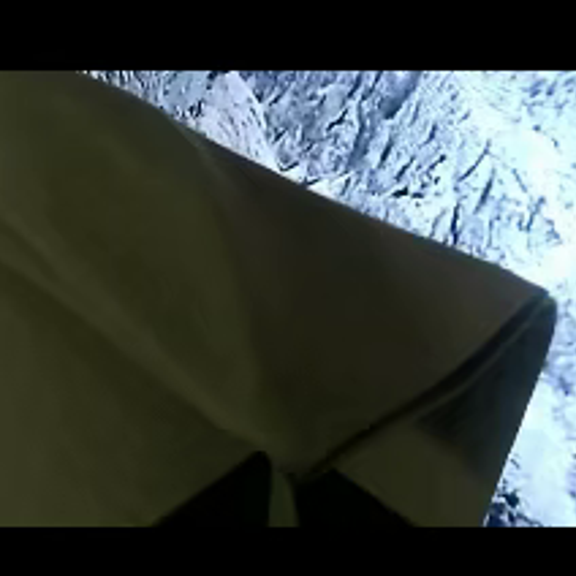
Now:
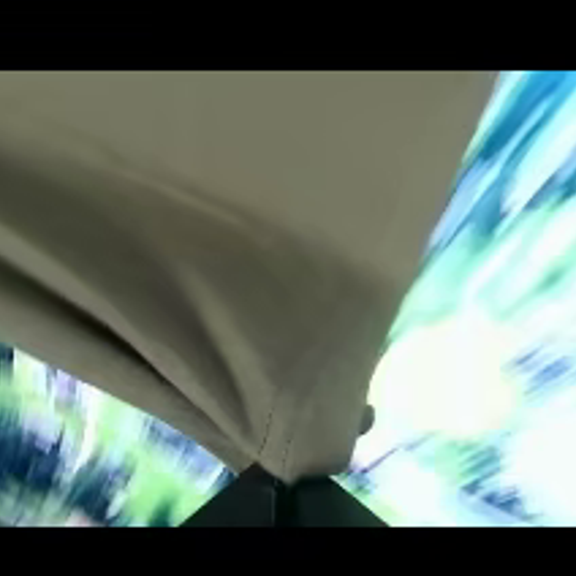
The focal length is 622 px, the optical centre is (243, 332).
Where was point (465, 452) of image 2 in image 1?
out of view
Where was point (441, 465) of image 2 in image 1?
out of view
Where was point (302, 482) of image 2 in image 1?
on the gripper
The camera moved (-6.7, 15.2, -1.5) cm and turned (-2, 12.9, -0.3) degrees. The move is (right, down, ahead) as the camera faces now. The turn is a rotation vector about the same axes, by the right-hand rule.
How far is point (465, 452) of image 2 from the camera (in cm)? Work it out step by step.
Match in image 1: out of view, so can't triangulate
Depth ≈ 31.7 cm
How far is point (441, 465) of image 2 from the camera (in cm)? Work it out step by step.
Match in image 1: out of view, so can't triangulate
Depth ≈ 32.2 cm
